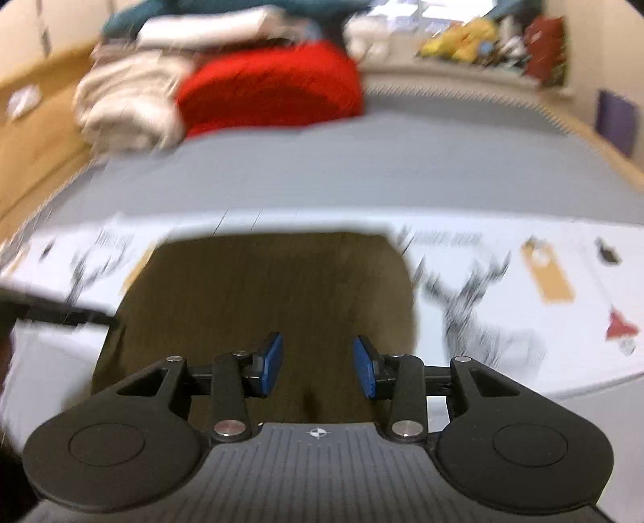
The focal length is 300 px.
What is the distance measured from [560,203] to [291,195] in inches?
21.19

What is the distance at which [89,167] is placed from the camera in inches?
38.34

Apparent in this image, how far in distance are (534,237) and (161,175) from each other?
86.7 cm

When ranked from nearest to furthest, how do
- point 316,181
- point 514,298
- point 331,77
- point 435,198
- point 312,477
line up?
point 312,477 → point 514,298 → point 435,198 → point 316,181 → point 331,77

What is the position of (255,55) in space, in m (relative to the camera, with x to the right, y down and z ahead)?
(-0.192, -0.641, 0.713)

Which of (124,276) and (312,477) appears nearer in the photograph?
(312,477)

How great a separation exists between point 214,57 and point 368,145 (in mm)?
620

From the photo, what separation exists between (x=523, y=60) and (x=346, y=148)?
46.65 inches

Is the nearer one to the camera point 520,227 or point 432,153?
point 520,227

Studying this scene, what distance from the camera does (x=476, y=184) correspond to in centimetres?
50.8

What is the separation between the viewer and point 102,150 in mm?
952

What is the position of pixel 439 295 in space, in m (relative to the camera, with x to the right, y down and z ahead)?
(0.144, 0.029, 0.344)

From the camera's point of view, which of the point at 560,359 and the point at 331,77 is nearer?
the point at 560,359

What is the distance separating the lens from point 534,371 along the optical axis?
0.249 m

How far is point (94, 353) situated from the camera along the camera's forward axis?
0.325 meters

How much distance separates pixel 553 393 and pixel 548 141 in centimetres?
83.8

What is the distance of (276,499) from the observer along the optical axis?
3.8 cm

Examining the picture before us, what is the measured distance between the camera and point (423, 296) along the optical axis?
1.133 feet

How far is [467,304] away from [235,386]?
321 mm

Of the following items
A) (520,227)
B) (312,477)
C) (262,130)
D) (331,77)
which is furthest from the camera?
(262,130)

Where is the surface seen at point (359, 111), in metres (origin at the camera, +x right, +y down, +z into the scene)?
(0.116, -0.471, 0.797)

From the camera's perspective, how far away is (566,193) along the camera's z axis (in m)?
0.470

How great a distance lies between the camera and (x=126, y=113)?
2.592 feet
